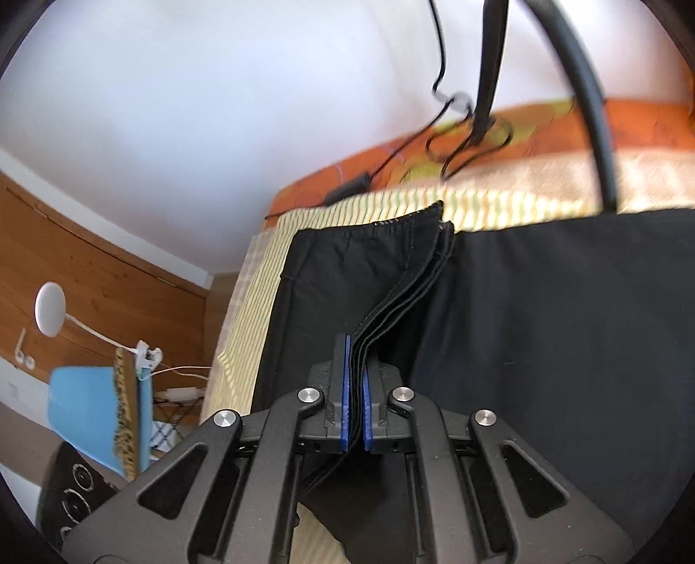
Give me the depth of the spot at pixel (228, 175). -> Close to 46.8 centimetres.
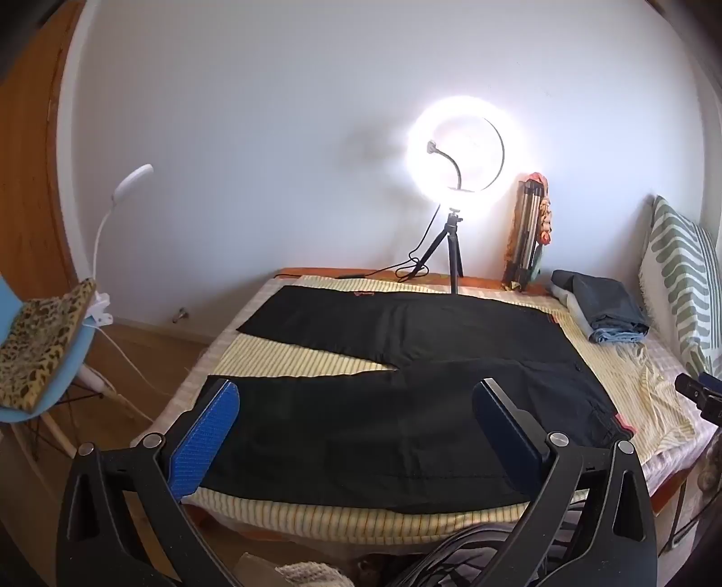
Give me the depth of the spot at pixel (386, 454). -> Close to 28.2 centimetres.
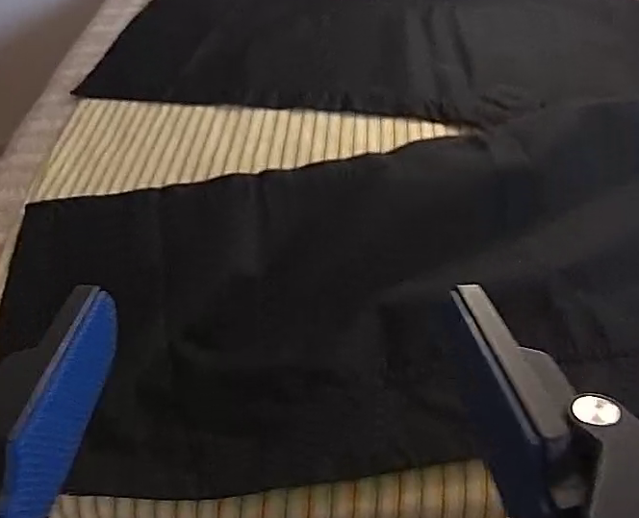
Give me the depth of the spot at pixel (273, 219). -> Close to 33.5 centimetres.
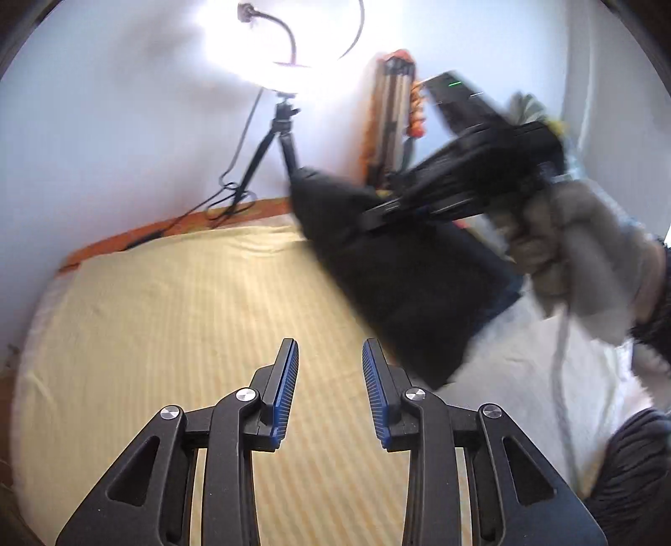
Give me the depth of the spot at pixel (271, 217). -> Close to 44.3 centimetres.
